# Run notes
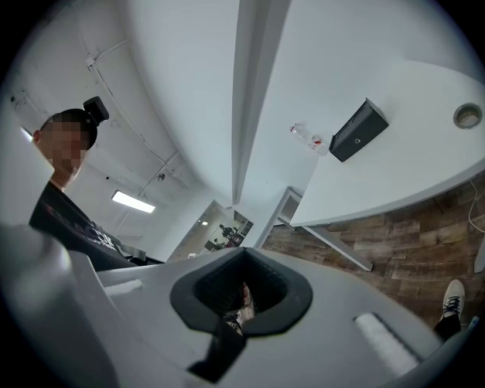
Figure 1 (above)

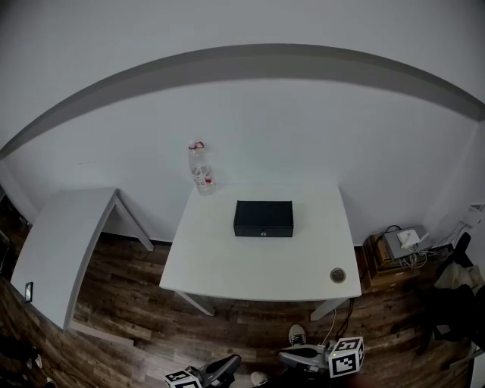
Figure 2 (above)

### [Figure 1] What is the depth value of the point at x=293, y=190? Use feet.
Around 4.4 ft

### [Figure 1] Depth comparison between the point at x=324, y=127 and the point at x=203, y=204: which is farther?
The point at x=203, y=204

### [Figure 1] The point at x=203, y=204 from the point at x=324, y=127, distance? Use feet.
Around 12.2 ft

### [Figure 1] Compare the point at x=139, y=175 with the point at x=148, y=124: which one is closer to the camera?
The point at x=148, y=124

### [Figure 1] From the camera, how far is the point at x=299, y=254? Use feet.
Around 4.8 ft

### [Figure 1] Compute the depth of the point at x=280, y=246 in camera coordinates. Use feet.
Around 7.1 ft

